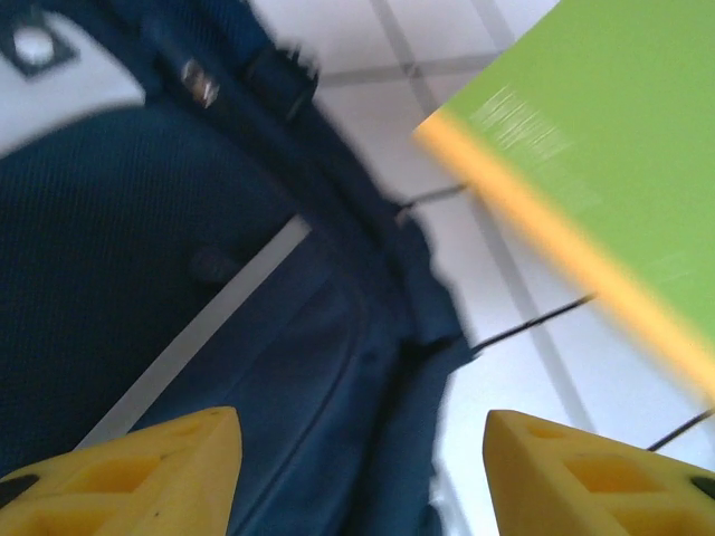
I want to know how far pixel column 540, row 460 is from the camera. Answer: about 6.9 centimetres
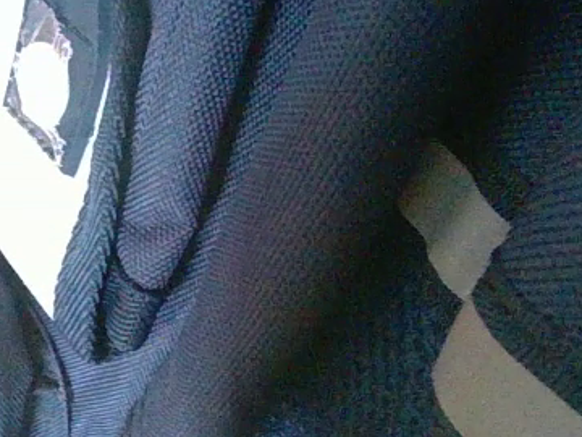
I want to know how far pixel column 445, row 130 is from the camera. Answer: about 8.1 centimetres
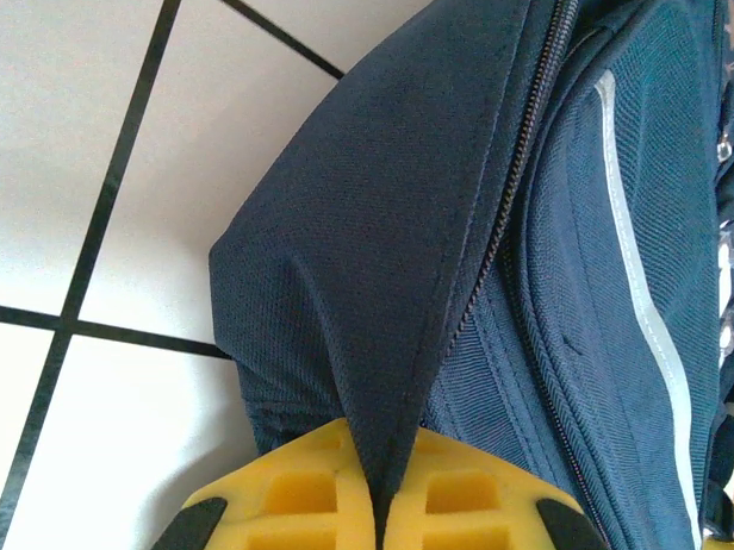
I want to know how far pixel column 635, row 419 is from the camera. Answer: about 15.2 centimetres
